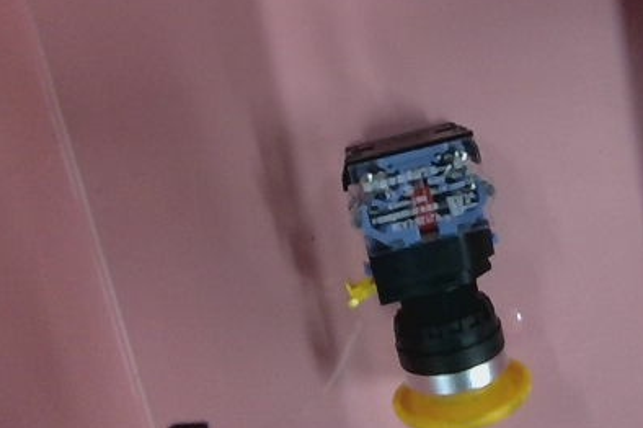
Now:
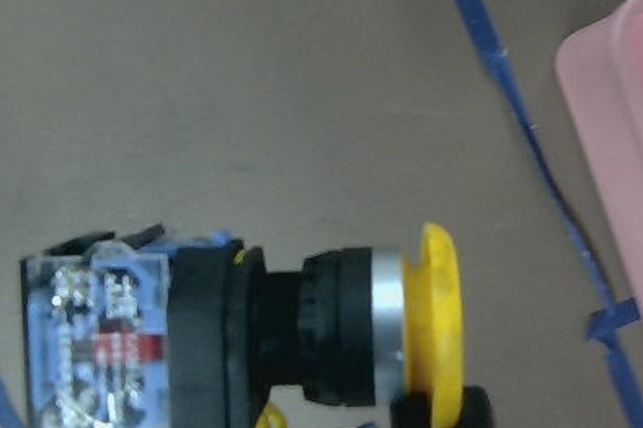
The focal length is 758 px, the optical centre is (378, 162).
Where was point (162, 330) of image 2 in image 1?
moved
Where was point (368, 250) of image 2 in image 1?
moved
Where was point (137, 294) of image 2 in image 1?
moved
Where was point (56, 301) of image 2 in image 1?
moved
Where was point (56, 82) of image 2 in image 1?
out of view
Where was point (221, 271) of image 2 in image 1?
moved
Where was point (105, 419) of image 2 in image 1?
moved
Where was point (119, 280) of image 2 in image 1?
moved
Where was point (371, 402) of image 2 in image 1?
moved
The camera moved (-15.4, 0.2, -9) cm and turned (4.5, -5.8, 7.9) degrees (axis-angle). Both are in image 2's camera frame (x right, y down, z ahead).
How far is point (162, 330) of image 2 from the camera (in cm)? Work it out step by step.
Same point in image 1: it moved, so can't triangulate
Depth by eye ≈ 13.5 cm
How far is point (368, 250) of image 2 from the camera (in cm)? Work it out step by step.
Same point in image 1: it moved, so can't triangulate
Depth by eye ≈ 14.2 cm
